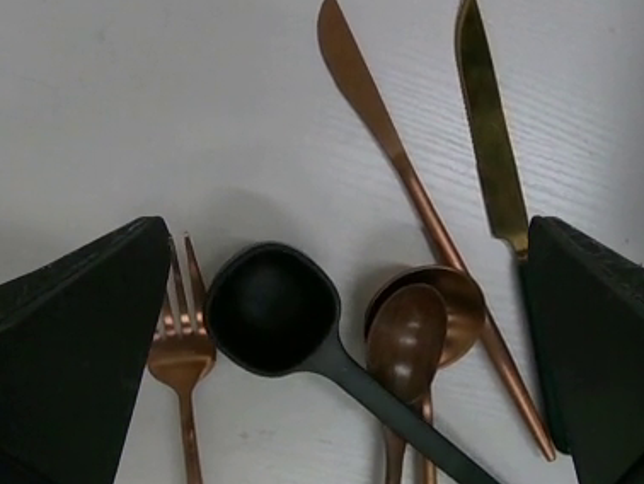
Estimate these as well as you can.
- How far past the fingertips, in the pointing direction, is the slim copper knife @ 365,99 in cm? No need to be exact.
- The slim copper knife @ 365,99 is 11 centimetres ahead.
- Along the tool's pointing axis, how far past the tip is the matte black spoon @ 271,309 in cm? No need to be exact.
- Looks like 3 centimetres.
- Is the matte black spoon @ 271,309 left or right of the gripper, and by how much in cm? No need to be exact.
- Looks like 3 centimetres to the left.
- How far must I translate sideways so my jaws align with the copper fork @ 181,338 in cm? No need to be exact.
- About 7 centimetres to the left.
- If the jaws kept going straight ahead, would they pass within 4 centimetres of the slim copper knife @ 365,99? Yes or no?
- no
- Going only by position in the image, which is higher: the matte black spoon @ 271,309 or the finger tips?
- The finger tips are higher in the image.
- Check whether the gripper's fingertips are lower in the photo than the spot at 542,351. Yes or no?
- No.
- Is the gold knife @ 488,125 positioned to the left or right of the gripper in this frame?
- Going by the photo, right.
